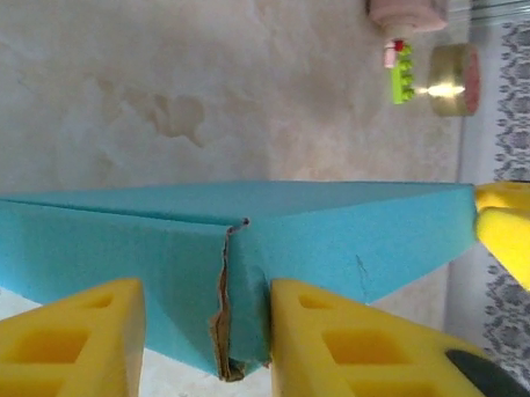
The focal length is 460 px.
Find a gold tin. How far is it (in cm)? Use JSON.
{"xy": [454, 88], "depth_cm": 57.2}
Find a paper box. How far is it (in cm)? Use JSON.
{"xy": [205, 247], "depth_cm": 9.2}
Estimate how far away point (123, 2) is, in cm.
22.7
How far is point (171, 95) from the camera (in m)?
0.250
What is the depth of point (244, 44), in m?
0.299
